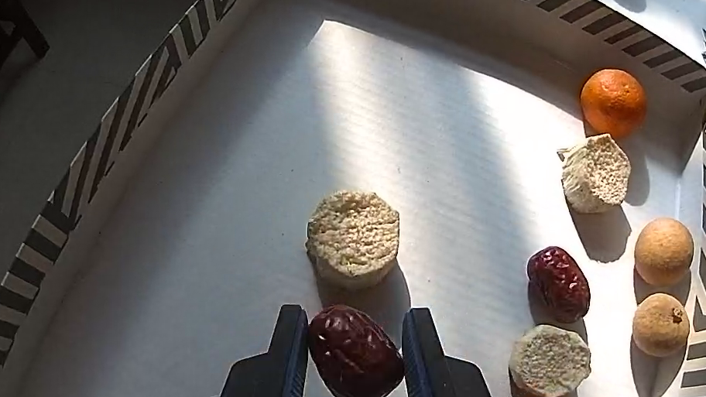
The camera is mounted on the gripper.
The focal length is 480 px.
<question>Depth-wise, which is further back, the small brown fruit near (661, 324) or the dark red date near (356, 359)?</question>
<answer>small brown fruit</answer>
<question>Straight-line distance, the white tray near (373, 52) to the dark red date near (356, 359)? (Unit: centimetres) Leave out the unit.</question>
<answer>13.6</answer>
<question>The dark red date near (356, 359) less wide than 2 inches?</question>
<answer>yes</answer>
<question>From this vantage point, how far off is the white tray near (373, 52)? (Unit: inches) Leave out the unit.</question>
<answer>7.8</answer>
